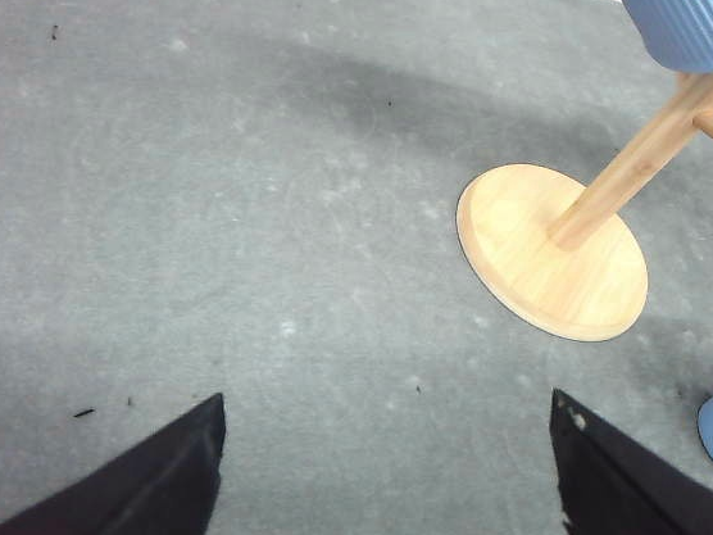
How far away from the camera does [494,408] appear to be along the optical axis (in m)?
0.33

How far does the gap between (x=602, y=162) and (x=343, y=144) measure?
9.82 inches

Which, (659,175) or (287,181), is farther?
(659,175)

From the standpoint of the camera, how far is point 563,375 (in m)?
0.36

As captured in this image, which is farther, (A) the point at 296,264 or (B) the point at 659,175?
(B) the point at 659,175

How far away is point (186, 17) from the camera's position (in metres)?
0.45

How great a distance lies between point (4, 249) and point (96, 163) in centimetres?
7.4

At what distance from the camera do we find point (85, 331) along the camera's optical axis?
291 mm

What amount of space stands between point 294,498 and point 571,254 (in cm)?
25.7

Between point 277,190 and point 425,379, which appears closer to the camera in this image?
point 425,379

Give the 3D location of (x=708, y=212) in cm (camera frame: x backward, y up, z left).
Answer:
(-52.3, 5.1, -32.5)

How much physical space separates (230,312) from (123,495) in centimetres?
23.5

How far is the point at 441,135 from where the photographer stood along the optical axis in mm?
468

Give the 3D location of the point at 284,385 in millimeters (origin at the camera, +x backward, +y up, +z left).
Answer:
(-305, -61, 37)

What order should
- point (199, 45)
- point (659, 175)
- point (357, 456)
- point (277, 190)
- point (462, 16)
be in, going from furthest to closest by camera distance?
point (462, 16) → point (659, 175) → point (199, 45) → point (277, 190) → point (357, 456)

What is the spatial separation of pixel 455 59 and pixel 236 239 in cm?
30.5

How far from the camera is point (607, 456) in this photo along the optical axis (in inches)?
3.82

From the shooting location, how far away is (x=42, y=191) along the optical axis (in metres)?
0.33

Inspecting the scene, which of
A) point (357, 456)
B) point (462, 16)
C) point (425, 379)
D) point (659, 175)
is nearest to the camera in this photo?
point (357, 456)

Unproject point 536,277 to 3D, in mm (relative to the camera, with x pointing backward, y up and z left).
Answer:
(-388, -7, -122)

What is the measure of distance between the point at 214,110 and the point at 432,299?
19.6 cm

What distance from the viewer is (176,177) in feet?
1.19

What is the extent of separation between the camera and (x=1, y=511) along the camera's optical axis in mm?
239
